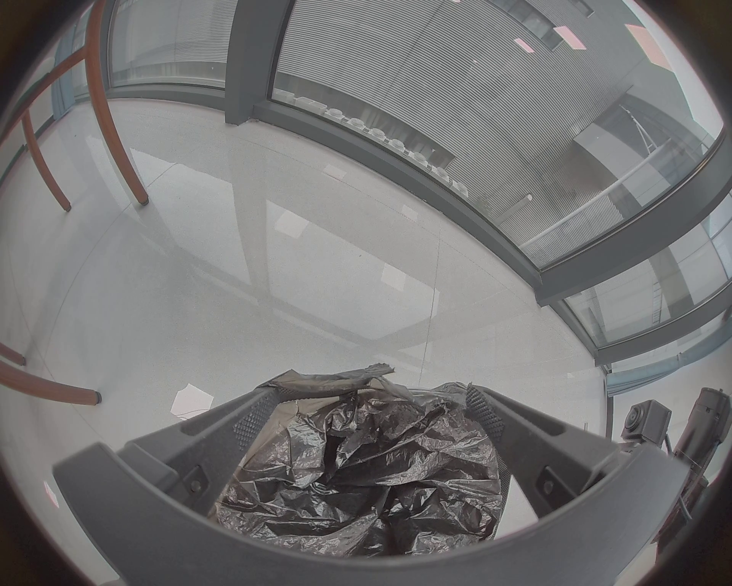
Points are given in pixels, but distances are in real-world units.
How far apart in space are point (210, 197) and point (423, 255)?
0.546 meters

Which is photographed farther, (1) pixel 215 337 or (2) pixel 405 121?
(2) pixel 405 121

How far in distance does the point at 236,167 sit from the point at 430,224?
1.889 feet

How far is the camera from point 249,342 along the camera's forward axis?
0.290m

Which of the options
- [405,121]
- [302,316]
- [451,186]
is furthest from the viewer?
[451,186]

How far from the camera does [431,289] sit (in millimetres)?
490

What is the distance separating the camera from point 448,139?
1.665 ft

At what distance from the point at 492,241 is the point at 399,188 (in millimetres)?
412

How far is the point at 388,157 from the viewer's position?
572 mm

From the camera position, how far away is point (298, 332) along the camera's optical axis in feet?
1.082

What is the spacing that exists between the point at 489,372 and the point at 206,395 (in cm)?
63.0

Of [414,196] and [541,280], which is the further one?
[541,280]

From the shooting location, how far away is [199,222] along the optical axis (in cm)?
31.7

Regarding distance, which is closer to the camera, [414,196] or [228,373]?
[228,373]

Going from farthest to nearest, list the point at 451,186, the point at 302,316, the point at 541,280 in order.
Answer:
the point at 541,280 → the point at 451,186 → the point at 302,316

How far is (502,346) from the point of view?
20.82 inches

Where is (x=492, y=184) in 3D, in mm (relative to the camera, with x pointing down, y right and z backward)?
(-388, 446, -581)

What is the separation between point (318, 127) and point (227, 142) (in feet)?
0.929

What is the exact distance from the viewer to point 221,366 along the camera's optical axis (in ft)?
0.849

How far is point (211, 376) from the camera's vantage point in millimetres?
246

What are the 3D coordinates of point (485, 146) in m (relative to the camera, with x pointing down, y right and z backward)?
(-0.470, 0.378, -0.483)

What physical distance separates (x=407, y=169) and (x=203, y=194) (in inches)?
23.29

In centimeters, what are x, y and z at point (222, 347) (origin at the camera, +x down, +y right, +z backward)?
(8.6, -23.3, -26.9)
